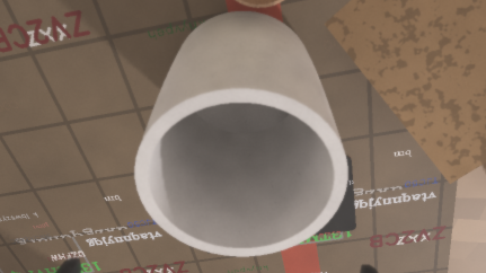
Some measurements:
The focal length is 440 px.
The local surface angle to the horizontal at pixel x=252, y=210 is 89°.
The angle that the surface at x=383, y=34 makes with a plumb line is 60°.
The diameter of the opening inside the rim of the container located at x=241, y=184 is 6 cm.
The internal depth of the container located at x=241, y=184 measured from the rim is 7 cm.
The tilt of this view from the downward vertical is 33°.
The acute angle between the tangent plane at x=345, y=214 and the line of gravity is 90°.
